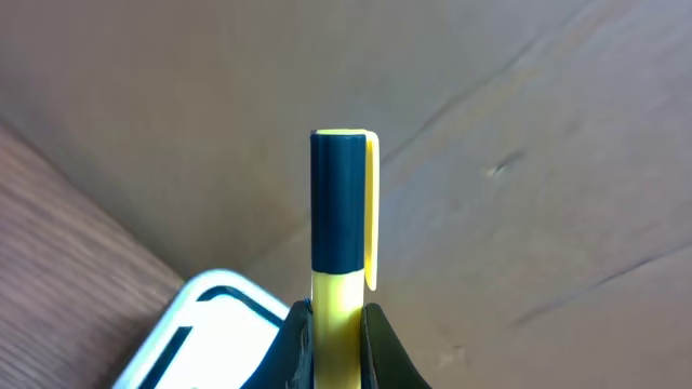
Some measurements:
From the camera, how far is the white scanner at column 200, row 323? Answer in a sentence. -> In this image, the depth of the white scanner at column 200, row 323 is roughly 0.170 meters.
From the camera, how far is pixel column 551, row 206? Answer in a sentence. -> In this image, the depth of pixel column 551, row 206 is roughly 0.194 meters.
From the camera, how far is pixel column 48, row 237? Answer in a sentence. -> In this image, the depth of pixel column 48, row 237 is roughly 0.219 meters.
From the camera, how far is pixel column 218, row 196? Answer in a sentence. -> In this image, the depth of pixel column 218, row 196 is roughly 0.243 meters.
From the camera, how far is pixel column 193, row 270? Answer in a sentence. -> In this image, the depth of pixel column 193, row 270 is roughly 0.275 meters.
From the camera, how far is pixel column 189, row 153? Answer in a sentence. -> In this image, the depth of pixel column 189, row 153 is roughly 0.234 meters.
